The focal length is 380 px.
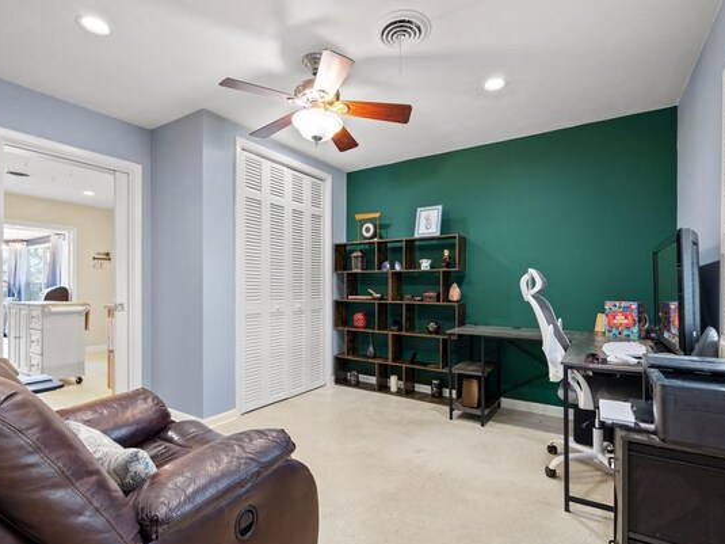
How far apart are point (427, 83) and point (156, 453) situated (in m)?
2.70

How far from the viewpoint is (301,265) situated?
4127 millimetres

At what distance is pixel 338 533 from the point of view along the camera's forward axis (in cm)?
183

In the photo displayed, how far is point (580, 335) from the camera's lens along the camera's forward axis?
304 centimetres

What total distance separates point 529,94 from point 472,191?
46.9 inches

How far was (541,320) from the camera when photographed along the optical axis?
252 centimetres

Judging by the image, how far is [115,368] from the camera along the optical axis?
3326 millimetres

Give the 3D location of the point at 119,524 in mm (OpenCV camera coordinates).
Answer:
(-555, 576, 860)

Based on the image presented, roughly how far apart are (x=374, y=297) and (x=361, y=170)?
5.24ft

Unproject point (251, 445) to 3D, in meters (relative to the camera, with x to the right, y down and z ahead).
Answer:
(-0.36, 0.56, 1.23)

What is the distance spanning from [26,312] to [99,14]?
4.22m

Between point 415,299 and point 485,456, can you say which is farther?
point 415,299

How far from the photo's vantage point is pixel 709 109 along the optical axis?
2.10 metres

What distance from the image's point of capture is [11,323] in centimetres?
480

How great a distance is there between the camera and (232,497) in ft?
3.59

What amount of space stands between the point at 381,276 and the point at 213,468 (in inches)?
137

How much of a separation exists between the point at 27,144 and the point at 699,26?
4.29 metres

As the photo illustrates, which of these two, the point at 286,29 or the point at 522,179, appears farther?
the point at 522,179

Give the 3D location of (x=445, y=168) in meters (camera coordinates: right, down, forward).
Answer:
(0.88, -1.10, 4.04)

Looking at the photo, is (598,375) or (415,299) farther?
(415,299)

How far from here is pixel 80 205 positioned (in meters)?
6.44

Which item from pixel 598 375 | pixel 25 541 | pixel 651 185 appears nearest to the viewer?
pixel 25 541

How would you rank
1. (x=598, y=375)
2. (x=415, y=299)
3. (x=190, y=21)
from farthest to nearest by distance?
1. (x=415, y=299)
2. (x=598, y=375)
3. (x=190, y=21)
